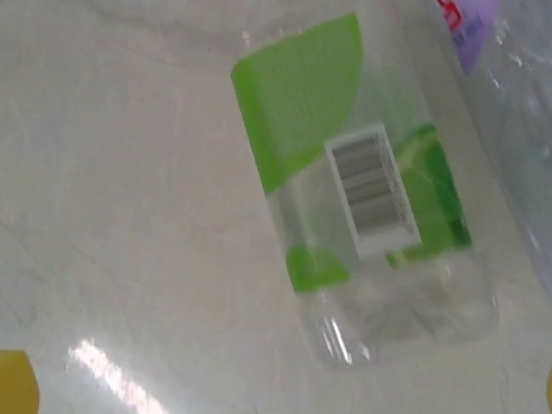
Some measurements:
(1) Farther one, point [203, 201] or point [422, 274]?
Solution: Seen from the camera, of point [203, 201] and point [422, 274] the further one is point [203, 201].
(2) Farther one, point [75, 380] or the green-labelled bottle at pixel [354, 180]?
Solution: Seen from the camera, of point [75, 380] and the green-labelled bottle at pixel [354, 180] the further one is point [75, 380].
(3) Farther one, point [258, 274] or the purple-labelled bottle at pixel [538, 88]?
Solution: Seen from the camera, of point [258, 274] and the purple-labelled bottle at pixel [538, 88] the further one is point [258, 274].
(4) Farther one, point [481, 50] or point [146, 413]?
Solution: Seen from the camera, of point [481, 50] and point [146, 413] the further one is point [146, 413].
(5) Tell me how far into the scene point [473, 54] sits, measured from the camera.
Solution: The depth of point [473, 54] is 145mm.
